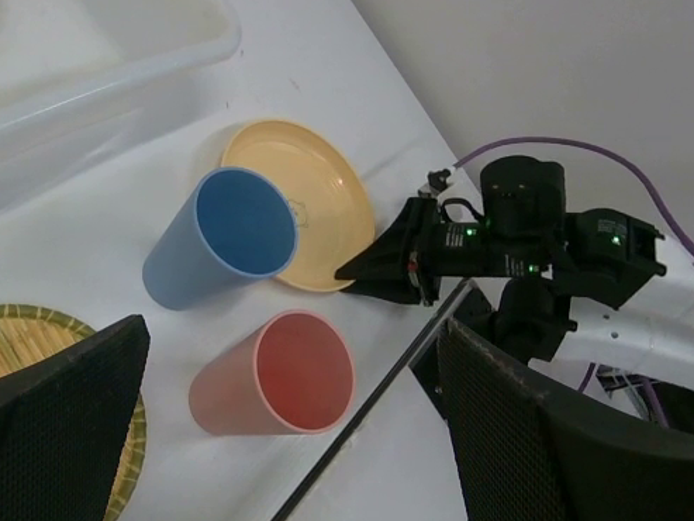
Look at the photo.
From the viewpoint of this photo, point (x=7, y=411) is 8 centimeters away.
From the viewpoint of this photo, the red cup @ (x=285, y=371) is 45 centimeters away.
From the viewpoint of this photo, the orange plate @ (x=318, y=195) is 63 centimeters away.
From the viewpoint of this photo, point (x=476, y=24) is 80 centimeters away.
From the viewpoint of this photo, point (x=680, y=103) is 72 centimeters away.
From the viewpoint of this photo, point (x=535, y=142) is 83 centimeters away.
